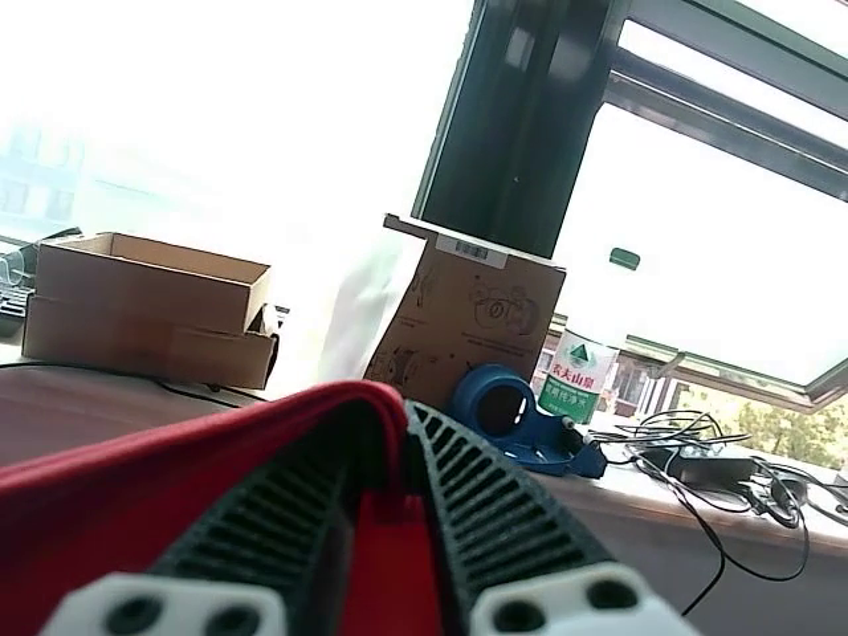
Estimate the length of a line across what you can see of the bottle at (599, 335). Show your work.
Physical span: about 8.8 cm
Endpoints: (566, 328), (623, 341)
Span in the image = sqrt((623 - 566)^2 + (341 - 328)^2) = 58 px
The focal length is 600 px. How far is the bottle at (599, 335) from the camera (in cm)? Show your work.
Distance = focal length * physical span / span in the image = 600 * 8.8 / 58 = 91.0 cm
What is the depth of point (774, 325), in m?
1.36
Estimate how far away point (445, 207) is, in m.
1.04
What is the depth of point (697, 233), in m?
1.27
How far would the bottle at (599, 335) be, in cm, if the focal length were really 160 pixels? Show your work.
Distance = focal length * physical span / span in the image = 160 * 8.8 / 58 = 24.3 cm
